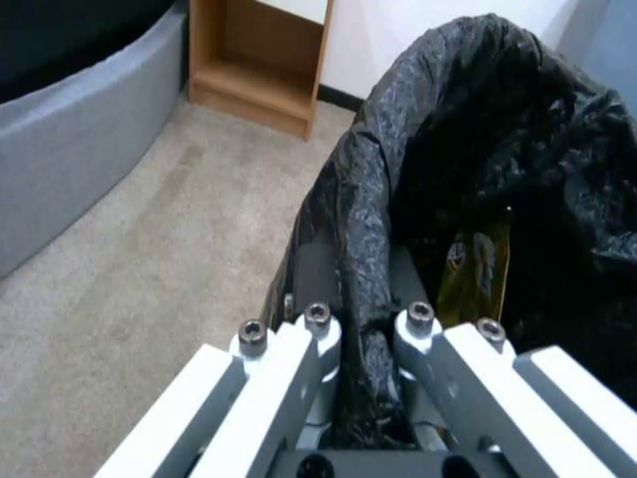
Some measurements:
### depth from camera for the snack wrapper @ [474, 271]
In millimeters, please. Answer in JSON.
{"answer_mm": 217}

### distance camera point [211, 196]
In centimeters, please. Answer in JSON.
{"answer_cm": 78.1}

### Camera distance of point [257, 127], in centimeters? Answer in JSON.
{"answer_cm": 105.0}

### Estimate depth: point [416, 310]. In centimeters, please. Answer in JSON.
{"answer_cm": 9.3}

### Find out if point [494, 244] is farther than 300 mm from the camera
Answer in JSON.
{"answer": false}

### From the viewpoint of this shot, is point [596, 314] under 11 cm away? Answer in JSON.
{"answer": false}

